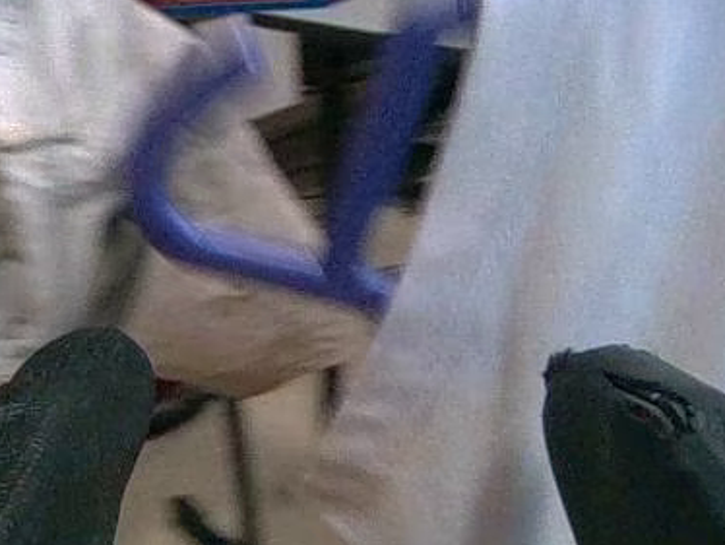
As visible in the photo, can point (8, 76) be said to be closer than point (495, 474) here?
No

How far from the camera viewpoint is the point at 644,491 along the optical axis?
79 millimetres

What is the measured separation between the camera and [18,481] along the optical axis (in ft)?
0.206

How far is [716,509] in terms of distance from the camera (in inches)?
2.74

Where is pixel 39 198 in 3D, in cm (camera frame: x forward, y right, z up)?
(48.1, -20.5, 4.7)

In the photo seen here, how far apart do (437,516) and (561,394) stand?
1.27 inches

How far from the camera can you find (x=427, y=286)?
0.373 feet

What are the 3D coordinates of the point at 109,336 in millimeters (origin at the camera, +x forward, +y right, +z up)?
(93, -31, -8)

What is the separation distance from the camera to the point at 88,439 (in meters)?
0.074

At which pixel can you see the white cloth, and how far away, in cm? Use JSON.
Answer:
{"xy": [660, 231], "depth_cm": 12.1}

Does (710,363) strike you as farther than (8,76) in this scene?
No

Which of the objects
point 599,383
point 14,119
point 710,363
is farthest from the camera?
point 14,119

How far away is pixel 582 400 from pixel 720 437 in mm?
19

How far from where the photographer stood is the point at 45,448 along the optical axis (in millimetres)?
67

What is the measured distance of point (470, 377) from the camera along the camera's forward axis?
115 mm

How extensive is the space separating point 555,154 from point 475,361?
31mm

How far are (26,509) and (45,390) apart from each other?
18 mm

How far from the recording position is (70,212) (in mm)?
500
